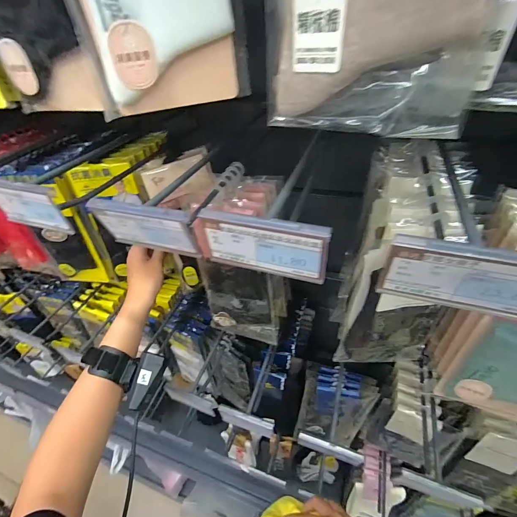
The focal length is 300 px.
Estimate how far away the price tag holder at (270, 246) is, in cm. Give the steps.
Edges: (194, 233), (327, 255)
Actual size ~ 8.5 cm
Apparent size = sqrt((327 - 194)**2 + (255 - 233)**2) = 135 px
Depth = focal length * actual size / apparent size = 300 * 8.5 / 135 = 18.9 cm
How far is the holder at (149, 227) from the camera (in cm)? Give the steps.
Edges: (88, 210), (191, 230)
Actual size ~ 7.6 cm
Apparent size = sqrt((191 - 88)**2 + (230 - 210)**2) = 105 px
Depth = focal length * actual size / apparent size = 300 * 7.6 / 105 = 21.7 cm
